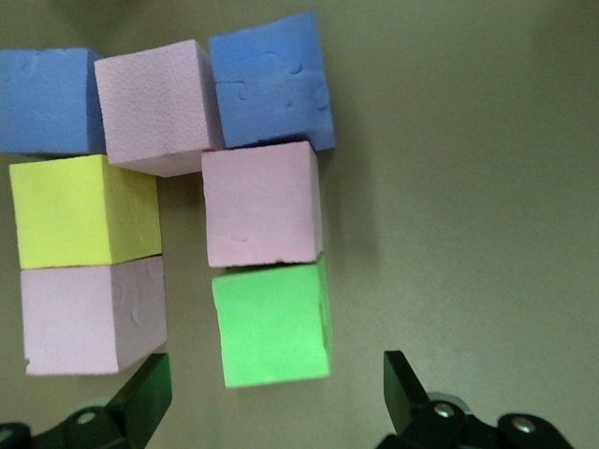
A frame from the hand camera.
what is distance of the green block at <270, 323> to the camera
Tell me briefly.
The green block at <270, 323> appears at a camera distance of 19.5cm.
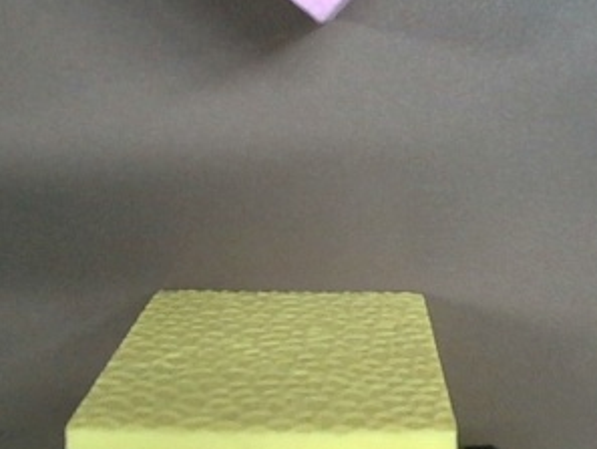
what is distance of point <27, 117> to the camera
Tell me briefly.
Point <27, 117> appears at a camera distance of 16.9cm.
